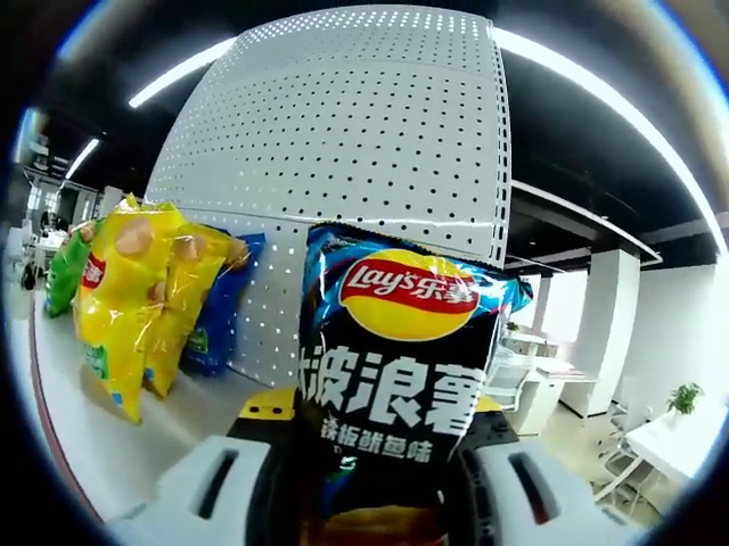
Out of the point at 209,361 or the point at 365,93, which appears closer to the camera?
the point at 209,361

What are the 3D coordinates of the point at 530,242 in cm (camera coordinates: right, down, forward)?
(298.1, -59.0, 390.1)

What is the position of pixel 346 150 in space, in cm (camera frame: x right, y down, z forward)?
(-3.5, -15.5, 27.4)

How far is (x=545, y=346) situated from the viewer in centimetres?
365.6

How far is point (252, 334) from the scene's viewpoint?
27.8cm

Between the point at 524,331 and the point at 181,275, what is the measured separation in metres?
5.959

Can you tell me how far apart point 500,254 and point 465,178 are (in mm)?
97

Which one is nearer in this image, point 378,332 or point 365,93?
point 378,332

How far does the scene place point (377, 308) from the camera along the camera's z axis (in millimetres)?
64

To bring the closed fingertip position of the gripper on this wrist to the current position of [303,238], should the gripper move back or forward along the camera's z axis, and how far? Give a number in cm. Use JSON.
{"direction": "forward", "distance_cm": 14.5}

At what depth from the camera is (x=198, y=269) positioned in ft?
0.645

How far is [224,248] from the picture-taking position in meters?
0.217

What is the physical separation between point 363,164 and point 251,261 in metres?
0.180

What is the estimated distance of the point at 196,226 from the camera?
0.202 metres

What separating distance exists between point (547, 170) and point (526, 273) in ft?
12.858

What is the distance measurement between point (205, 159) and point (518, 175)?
2.744 meters

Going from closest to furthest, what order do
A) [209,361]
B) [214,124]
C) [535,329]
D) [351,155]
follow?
[209,361]
[351,155]
[214,124]
[535,329]

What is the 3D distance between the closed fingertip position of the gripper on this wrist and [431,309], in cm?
7.9

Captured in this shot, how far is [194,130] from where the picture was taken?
324mm

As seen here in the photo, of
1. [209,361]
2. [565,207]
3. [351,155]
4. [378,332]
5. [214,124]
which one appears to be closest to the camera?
[378,332]

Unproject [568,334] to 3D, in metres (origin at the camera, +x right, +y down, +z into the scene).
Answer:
(3.426, 1.089, 3.117)

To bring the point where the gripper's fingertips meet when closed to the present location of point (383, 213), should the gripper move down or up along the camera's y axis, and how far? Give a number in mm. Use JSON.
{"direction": "up", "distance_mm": 122}

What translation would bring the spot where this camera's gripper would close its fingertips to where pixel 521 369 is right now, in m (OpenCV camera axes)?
(1.407, 0.875, 1.759)

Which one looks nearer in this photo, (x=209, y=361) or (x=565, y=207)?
(x=209, y=361)

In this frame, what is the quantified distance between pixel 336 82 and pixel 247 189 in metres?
0.215

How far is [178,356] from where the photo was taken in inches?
7.12

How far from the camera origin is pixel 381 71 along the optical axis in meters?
0.274
